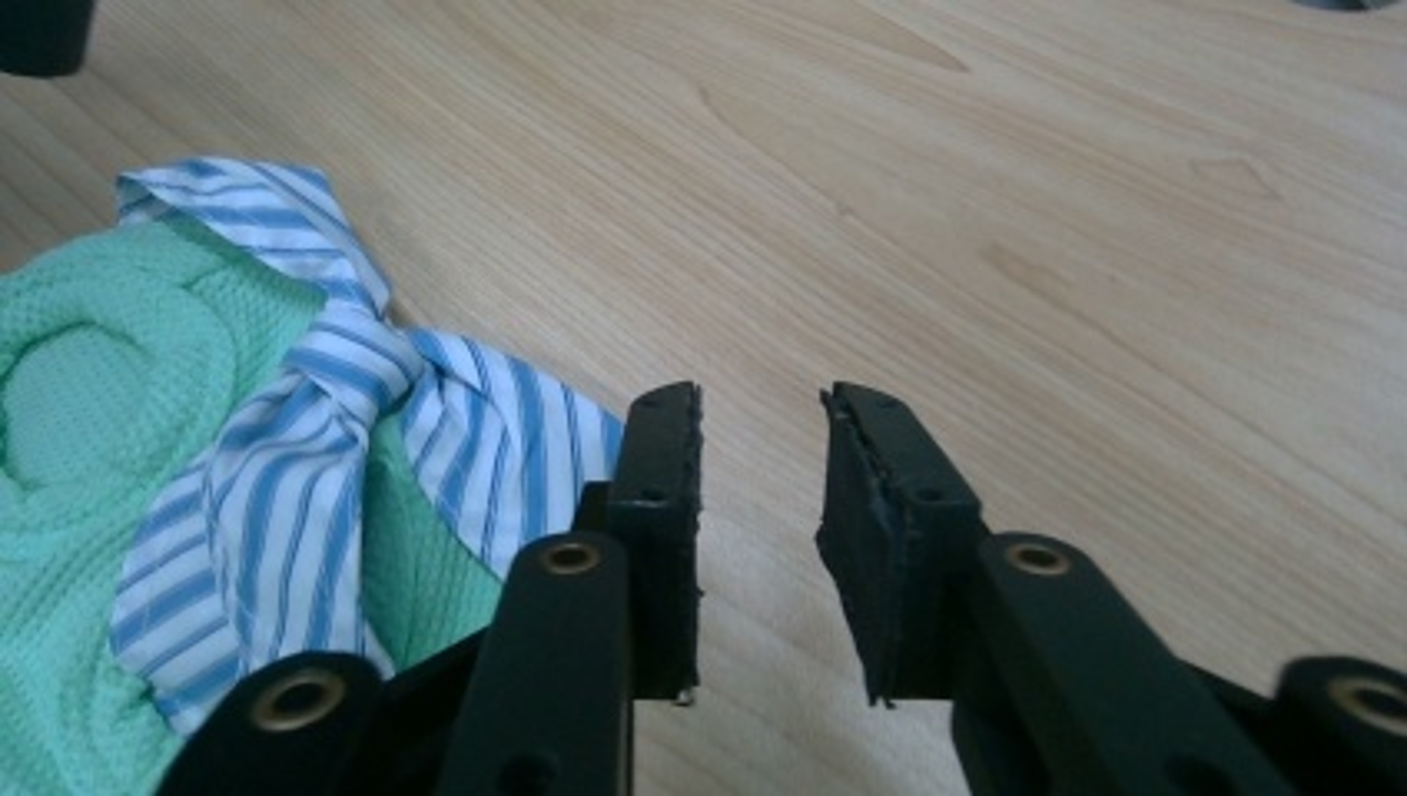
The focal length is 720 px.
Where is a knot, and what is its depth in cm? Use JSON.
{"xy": [353, 356], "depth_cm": 14.3}
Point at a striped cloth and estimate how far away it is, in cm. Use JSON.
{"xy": [240, 568], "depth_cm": 12.4}
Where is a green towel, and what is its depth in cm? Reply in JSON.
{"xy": [154, 323], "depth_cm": 16.2}
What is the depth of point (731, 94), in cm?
20.0
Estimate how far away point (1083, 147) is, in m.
0.185
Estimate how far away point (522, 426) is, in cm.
13.8
